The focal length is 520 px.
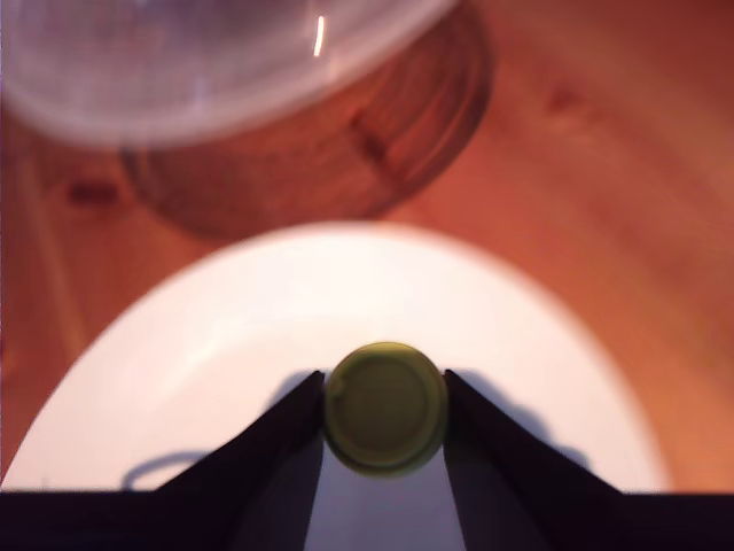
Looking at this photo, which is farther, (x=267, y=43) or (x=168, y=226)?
(x=267, y=43)

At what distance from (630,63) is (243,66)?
0.20 meters

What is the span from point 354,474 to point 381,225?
0.333 ft

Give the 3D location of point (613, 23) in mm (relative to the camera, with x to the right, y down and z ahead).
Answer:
(120, -127, 264)

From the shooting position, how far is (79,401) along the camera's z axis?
17.9 cm

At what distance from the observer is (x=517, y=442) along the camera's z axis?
0.306 feet

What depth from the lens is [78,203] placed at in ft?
0.82

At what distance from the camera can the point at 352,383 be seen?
0.394 feet

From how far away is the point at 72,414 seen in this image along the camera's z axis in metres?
0.18

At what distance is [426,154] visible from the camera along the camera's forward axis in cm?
23.9

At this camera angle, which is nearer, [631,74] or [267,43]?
[631,74]

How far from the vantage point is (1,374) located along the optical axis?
210mm

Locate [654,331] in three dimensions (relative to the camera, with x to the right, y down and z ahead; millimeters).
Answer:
(100, 20, 187)

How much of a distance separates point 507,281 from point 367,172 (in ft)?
0.29

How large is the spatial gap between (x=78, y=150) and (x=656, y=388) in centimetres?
28.1

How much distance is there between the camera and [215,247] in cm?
22.8

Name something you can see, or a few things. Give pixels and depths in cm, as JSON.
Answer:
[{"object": "plate", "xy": [229, 343], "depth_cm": 19.2}, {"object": "capsule", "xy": [385, 408], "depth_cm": 11.7}]

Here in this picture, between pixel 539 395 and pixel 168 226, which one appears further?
pixel 168 226
